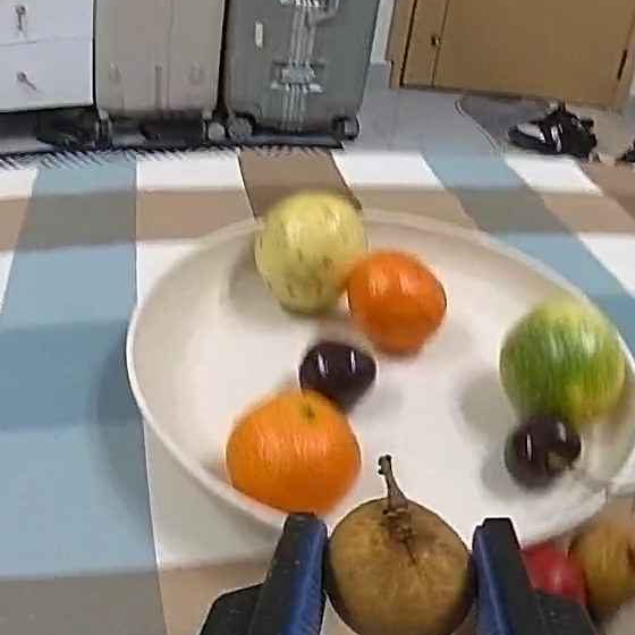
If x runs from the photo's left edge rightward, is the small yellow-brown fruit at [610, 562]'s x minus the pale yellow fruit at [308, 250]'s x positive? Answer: yes
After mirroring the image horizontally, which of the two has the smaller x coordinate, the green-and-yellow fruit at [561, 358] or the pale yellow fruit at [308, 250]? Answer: the green-and-yellow fruit
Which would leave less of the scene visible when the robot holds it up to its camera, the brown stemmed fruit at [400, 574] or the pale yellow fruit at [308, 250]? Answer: the pale yellow fruit
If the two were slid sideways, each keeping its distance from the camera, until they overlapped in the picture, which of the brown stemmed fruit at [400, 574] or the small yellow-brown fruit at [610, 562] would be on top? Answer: the brown stemmed fruit
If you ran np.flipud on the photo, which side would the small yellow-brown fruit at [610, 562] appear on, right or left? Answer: right
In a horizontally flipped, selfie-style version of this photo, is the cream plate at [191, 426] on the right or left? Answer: right
